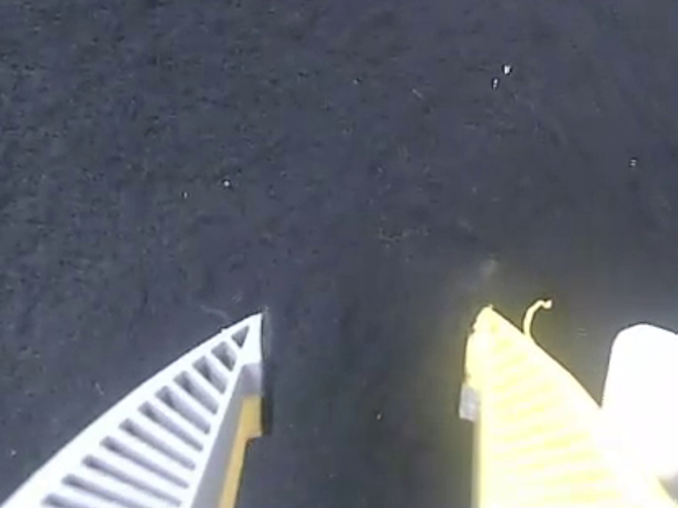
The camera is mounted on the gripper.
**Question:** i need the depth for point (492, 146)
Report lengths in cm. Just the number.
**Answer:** 21.1

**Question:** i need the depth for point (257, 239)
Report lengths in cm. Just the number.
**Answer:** 19.0

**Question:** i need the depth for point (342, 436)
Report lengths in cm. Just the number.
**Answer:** 16.9

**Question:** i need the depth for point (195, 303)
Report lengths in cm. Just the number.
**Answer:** 18.0

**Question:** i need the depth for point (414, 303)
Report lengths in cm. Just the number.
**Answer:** 18.6

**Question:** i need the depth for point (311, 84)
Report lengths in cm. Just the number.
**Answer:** 21.5

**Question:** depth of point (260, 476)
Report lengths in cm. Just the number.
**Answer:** 16.4

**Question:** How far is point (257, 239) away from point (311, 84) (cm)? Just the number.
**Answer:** 5.4

